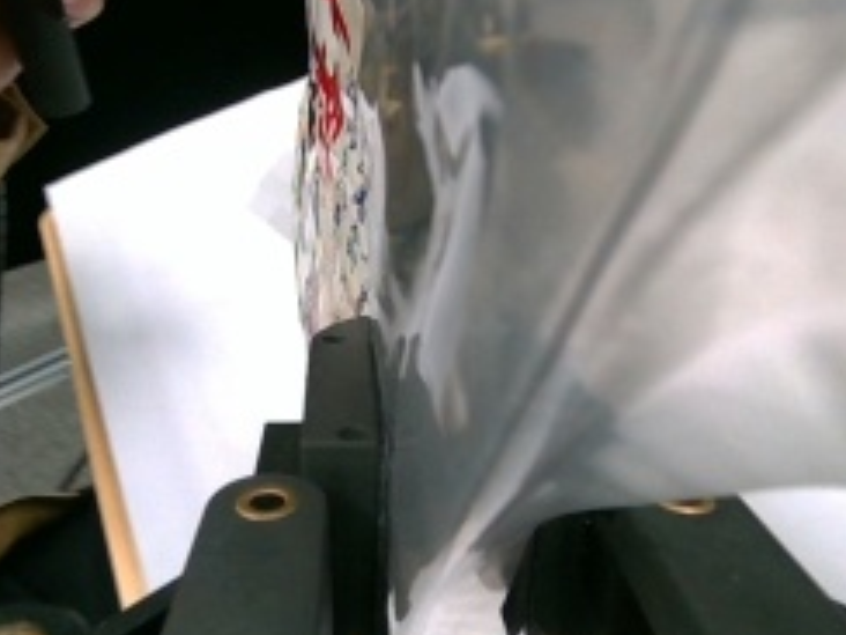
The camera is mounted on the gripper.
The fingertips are 7.2 inches off the work surface.
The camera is 10.6 inches above the work surface.
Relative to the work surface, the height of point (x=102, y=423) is 0.0 inches.
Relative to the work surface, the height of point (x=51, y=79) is 5.7 inches.
